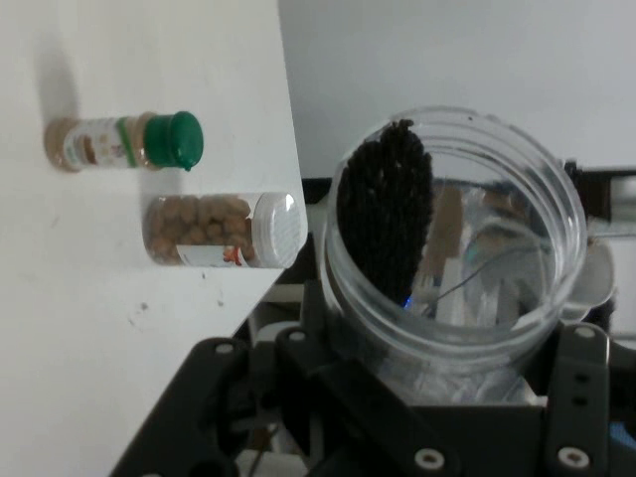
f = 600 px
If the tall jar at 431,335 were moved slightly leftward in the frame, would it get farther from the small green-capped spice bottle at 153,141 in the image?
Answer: no
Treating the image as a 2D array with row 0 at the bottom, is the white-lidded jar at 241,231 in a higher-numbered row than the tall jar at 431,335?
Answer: yes
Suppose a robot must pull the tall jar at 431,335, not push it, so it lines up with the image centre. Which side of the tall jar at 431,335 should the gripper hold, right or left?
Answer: left
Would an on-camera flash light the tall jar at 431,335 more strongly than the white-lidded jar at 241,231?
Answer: yes
